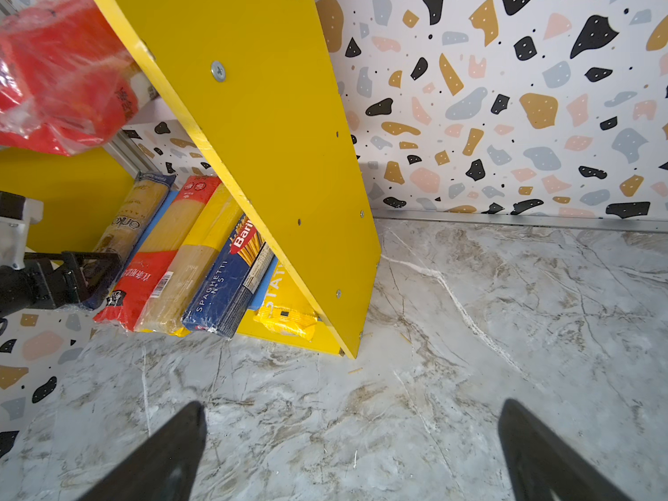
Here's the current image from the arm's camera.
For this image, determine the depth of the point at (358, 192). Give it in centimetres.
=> Its depth is about 42.8 cm.
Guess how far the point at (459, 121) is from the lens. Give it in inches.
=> Approximately 18.0 in.
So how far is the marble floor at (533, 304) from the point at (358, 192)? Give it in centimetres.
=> It's about 30.8 cm.
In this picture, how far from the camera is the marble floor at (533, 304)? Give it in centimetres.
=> I'd estimate 43.6 cm.
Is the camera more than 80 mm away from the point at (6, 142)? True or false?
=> True.
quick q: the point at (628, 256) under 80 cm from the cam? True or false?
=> True.
